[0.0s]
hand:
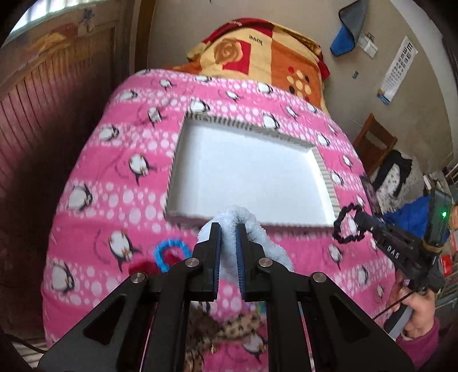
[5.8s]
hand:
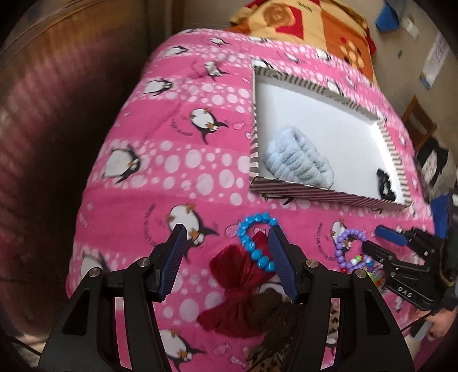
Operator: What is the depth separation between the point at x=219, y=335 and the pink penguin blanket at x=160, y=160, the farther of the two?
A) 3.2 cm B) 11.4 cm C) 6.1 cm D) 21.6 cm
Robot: C)
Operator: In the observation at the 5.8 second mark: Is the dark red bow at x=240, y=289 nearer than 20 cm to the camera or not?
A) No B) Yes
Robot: B)
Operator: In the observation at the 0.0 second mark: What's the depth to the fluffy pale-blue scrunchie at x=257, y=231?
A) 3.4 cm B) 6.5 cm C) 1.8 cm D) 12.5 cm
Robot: D)
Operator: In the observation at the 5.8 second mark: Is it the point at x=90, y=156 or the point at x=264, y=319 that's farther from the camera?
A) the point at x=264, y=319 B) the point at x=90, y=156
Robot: B)
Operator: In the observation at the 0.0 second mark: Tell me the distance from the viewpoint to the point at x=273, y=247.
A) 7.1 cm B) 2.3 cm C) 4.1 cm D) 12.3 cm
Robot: D)
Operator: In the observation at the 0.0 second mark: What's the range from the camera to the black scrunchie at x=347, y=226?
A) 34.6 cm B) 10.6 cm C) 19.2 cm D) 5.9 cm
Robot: A)
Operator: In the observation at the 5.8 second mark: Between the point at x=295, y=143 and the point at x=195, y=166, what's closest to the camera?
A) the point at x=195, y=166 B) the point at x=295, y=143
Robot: B)
